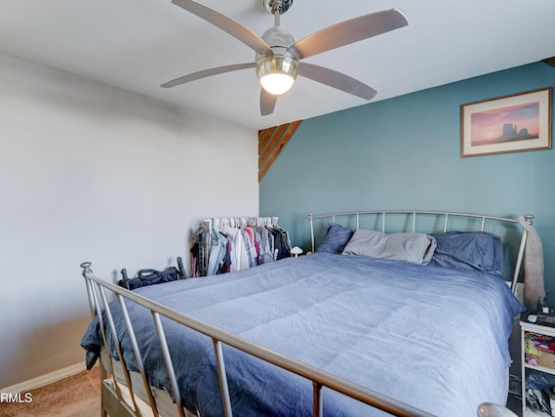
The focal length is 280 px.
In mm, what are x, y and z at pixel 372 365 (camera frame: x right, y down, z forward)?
(297, 494, 888)

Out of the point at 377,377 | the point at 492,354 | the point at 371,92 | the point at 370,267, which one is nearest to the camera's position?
the point at 377,377

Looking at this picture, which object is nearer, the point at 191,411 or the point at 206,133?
the point at 191,411

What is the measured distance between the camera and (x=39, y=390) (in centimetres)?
210

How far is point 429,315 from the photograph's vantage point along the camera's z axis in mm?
1299

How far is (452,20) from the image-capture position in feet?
5.67

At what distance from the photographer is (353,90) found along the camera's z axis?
5.92 feet

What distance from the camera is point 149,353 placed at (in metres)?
1.14

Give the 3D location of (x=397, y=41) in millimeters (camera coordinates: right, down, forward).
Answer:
(817, -1137, 1925)

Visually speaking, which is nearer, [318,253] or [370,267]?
[370,267]

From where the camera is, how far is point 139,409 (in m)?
1.27

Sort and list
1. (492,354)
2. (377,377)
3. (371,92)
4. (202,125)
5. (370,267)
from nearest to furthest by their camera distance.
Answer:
(377,377) → (492,354) → (371,92) → (370,267) → (202,125)

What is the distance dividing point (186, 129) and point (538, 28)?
3.08m

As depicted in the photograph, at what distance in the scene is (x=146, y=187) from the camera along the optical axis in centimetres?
287

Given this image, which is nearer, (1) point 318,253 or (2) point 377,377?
(2) point 377,377

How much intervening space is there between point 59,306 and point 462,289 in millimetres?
2992

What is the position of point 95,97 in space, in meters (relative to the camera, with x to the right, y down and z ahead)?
(-1.65, -1.01, 2.53)

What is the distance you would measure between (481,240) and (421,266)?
47 centimetres

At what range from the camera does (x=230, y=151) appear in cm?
377

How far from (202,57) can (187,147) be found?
1311 millimetres

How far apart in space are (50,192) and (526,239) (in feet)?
12.1

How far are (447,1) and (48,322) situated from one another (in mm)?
3530

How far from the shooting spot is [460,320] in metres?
1.26
